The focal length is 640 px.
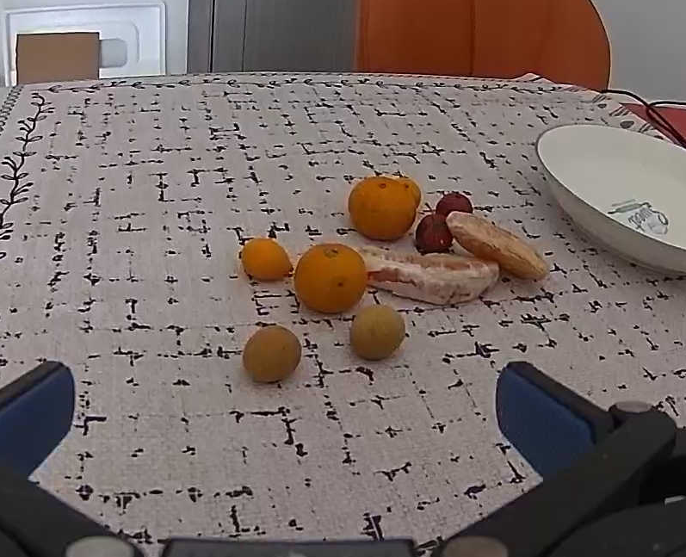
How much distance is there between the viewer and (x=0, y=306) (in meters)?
0.307

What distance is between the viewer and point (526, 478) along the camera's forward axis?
0.264m

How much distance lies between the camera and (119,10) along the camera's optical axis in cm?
159.8

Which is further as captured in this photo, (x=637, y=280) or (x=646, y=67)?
(x=646, y=67)

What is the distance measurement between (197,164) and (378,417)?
254 millimetres

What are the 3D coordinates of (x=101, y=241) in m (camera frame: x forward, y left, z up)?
(0.360, 0.142, 0.020)

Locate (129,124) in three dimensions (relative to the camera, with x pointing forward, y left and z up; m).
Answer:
(0.507, 0.179, 0.128)

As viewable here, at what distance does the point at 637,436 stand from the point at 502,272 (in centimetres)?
30.9

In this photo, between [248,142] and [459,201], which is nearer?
[459,201]

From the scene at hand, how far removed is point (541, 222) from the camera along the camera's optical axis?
0.451m

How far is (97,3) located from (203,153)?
4.650ft

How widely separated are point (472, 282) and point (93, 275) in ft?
0.694

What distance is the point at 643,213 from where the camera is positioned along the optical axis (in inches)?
18.73

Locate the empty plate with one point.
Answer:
(571, 192)

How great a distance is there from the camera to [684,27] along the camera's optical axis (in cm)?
110.8

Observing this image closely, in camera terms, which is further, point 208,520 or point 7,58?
point 7,58

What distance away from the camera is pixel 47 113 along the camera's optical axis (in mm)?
507

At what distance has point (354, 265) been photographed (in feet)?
1.098
